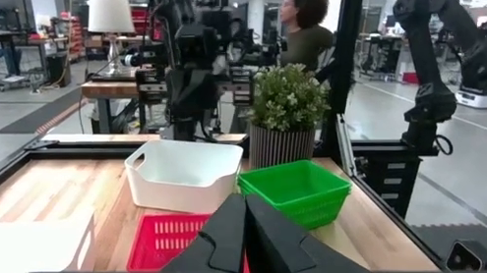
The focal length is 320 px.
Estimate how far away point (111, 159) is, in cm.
77.5
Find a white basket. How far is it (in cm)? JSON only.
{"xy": [170, 169], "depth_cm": 67.2}
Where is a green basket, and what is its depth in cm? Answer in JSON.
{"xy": [297, 186], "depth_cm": 59.5}
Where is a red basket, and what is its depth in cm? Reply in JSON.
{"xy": [168, 231], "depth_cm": 45.6}
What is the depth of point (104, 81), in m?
1.82
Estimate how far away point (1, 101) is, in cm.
437.9
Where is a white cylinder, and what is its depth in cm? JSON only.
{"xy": [109, 4], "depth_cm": 169.0}
